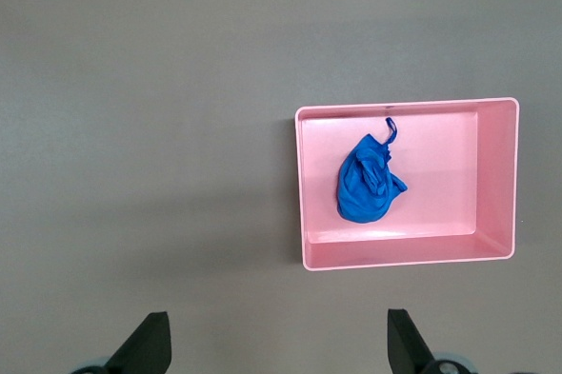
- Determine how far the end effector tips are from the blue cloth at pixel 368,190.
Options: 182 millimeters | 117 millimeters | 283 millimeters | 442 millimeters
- 442 millimeters
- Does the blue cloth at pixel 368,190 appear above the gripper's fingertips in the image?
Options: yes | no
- yes
